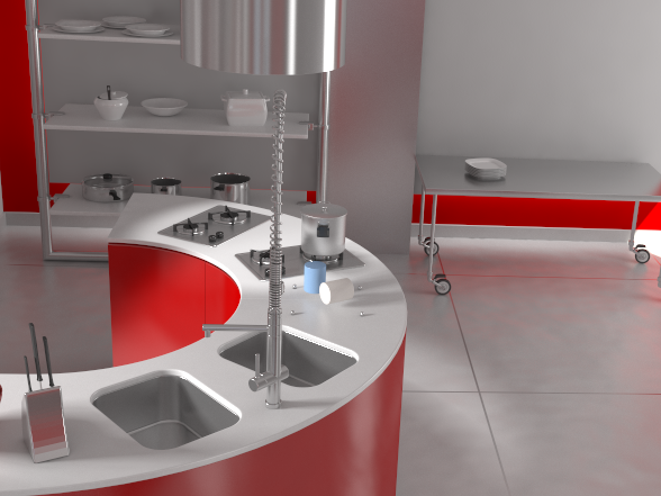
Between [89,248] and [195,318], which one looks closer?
[195,318]

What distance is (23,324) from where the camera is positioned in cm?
547

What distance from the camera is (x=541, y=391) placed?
489 centimetres

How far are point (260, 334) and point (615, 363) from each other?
2.46 m

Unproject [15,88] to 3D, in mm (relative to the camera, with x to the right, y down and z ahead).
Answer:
(-2004, -1021, 6551)

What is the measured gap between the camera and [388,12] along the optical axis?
602 cm

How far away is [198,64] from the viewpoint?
148 inches

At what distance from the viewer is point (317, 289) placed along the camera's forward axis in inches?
146

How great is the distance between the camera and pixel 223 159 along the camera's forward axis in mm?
6417

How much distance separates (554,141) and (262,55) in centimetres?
321

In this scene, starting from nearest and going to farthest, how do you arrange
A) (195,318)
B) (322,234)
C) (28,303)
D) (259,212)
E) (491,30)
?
(322,234), (195,318), (259,212), (28,303), (491,30)

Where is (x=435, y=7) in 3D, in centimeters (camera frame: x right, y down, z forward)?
(65, -148, 607)

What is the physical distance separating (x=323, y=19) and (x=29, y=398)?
1.78 meters

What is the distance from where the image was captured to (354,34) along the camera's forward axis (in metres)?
6.06

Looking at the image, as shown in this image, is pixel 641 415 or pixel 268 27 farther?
pixel 641 415

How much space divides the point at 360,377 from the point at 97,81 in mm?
3719

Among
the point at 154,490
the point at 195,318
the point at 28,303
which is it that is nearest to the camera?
the point at 154,490

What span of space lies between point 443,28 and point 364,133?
2.67ft

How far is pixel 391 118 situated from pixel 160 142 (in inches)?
57.6

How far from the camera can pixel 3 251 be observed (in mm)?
6426

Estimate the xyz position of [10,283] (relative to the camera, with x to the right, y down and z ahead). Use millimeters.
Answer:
(-1839, 206, 5957)

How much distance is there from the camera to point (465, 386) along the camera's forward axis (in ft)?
16.2

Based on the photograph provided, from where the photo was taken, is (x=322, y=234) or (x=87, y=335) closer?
(x=322, y=234)
